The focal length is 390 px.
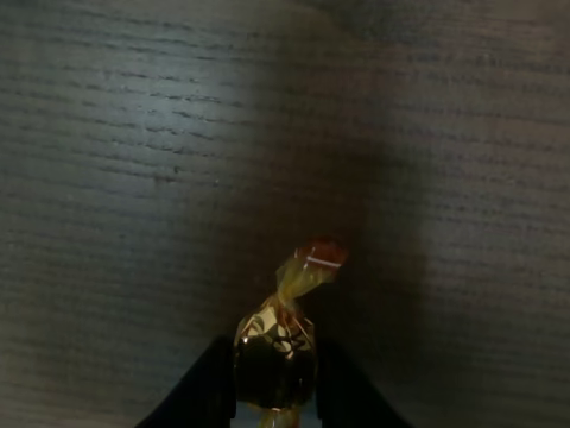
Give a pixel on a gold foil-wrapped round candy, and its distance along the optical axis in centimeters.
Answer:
(274,350), 8.6 centimeters

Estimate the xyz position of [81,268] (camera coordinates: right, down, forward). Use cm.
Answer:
(-5.1, 1.4, 9.7)

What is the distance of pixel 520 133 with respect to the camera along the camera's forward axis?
88 mm

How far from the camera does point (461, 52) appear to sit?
84mm

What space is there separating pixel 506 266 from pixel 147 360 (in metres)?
0.09

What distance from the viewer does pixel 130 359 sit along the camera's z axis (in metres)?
0.10

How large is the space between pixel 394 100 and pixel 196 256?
0.06 metres

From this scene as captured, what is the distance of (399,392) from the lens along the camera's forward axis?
102 millimetres

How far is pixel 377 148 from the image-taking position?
8.9 cm

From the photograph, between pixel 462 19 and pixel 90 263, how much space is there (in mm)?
103

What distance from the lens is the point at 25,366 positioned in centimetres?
10.3

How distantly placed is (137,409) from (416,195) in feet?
0.30

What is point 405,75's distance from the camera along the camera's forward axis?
85 mm

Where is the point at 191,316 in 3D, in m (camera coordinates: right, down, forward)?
(-0.024, 0.026, 0.099)

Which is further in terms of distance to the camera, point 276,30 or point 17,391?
point 17,391

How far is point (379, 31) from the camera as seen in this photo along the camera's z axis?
0.08 m
